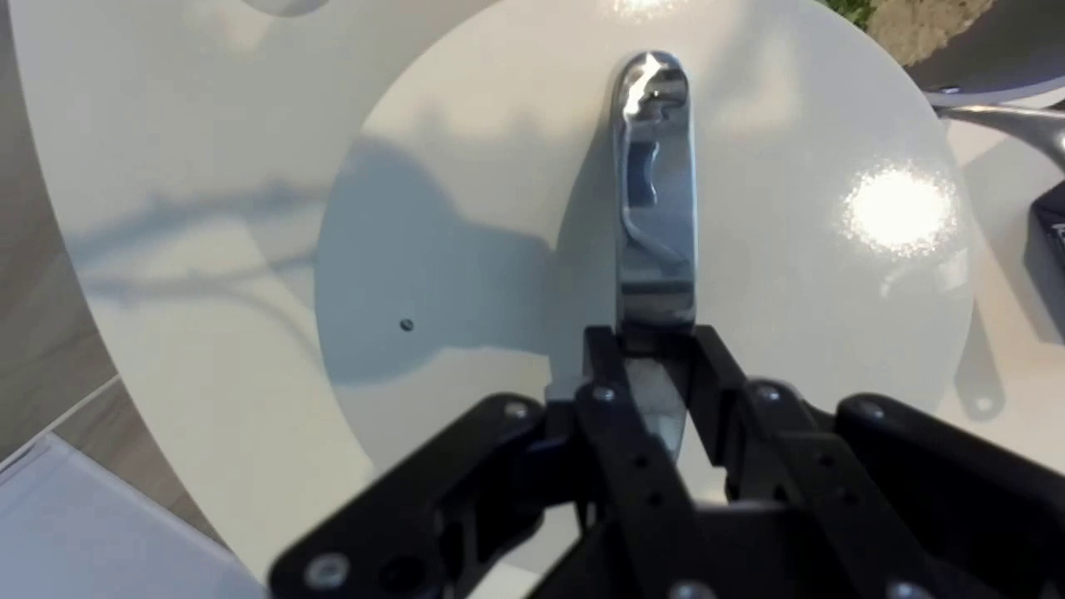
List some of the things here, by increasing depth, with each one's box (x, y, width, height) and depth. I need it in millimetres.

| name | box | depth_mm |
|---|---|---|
| white round plate | [315, 0, 657, 472] | 189 |
| white panel | [0, 435, 265, 164] | 1128 |

